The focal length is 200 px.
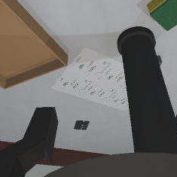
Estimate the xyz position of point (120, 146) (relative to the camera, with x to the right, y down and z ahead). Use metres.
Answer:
(0.173, 0.304, 1.090)

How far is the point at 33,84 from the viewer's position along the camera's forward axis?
623 millimetres

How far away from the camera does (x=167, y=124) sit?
11.76 inches

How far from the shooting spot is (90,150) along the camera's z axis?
113.0 cm

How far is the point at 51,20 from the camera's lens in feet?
1.397

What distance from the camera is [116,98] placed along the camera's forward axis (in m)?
0.689

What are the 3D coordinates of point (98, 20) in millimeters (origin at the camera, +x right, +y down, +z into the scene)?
(21, -147, 425)

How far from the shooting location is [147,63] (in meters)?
0.380

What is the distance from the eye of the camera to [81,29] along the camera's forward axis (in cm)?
44.5

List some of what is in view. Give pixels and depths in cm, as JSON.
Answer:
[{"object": "card", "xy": [81, 125], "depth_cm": 86.4}, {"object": "tray", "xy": [0, 42], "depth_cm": 47.8}]

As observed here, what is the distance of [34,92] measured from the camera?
2.156 ft
